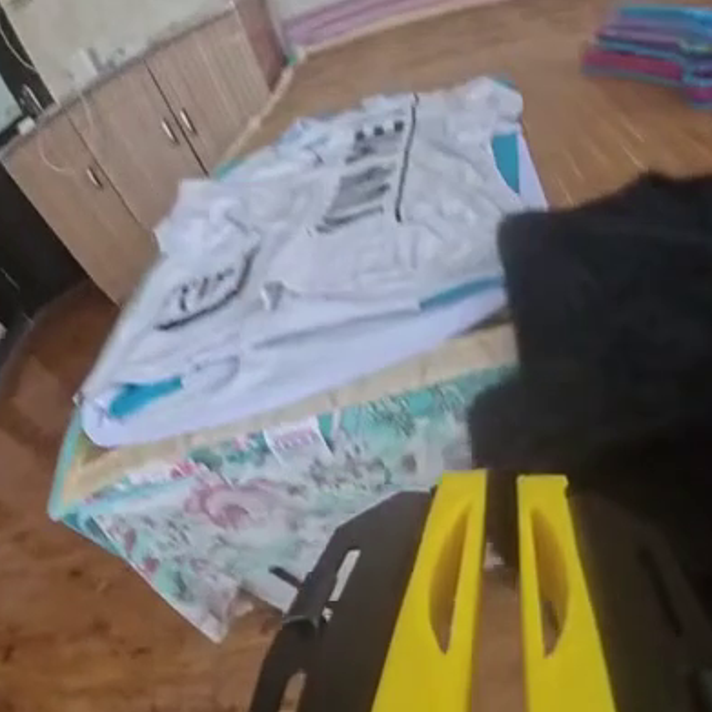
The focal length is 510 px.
From the camera's viewpoint, the farther of the white printed shirt at [328, 246] and the bed at [228, 483] is the white printed shirt.
The estimated depth of point [132, 219] from the camera is 207.1 cm.
The estimated depth of point [254, 432] from the camera is 45.2 cm.
The estimated depth of point [246, 305] from the camera is 57.1 cm.
Point [66, 368] sits deeper in the scene than point [530, 188], by 167.8 cm.
Point [184, 288] has a depth from the camera of 68.5 cm.
The vector from the bed at [228, 483] to the white printed shirt at [328, 246] has a length of 27.7 cm.
Seen from the camera, point [330, 310] lies at a depth of 48.1 cm.
